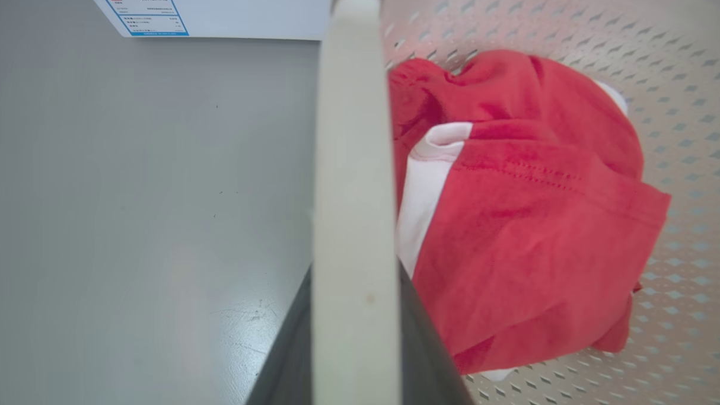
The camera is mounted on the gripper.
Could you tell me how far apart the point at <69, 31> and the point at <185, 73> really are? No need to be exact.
Roughly 15 centimeters.
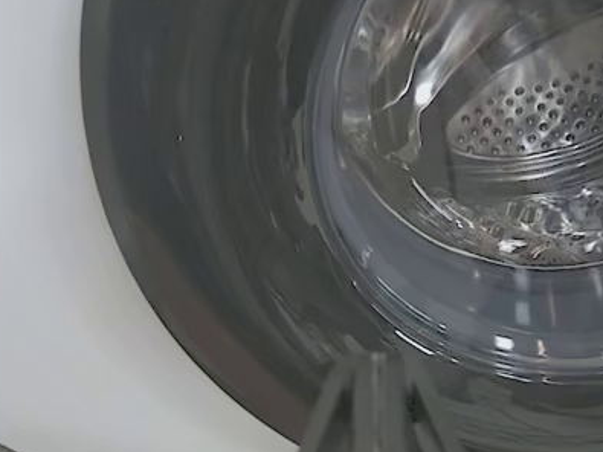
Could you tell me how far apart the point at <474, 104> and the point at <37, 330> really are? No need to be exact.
Roughly 29 centimeters.
